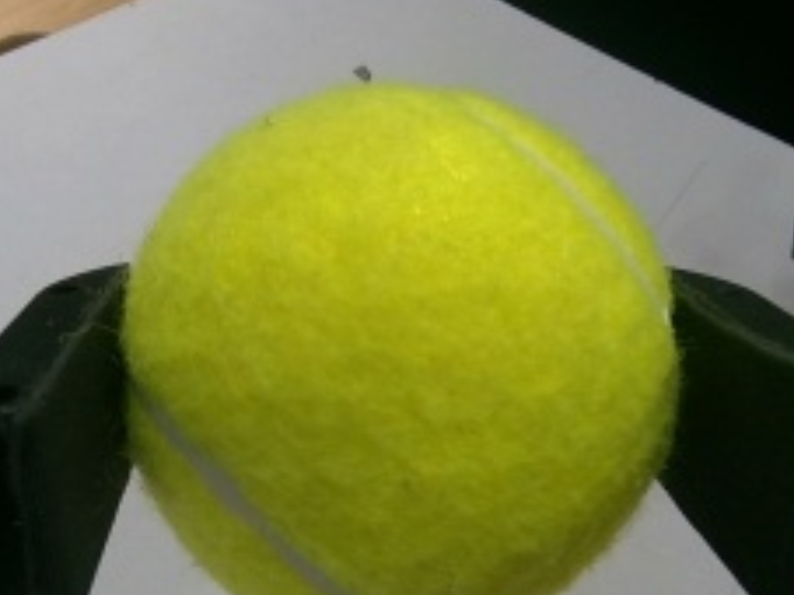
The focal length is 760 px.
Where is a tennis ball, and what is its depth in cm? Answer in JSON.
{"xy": [397, 341], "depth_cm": 7.8}
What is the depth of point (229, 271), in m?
0.083
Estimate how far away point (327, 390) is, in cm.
8.0
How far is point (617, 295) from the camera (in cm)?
8.5
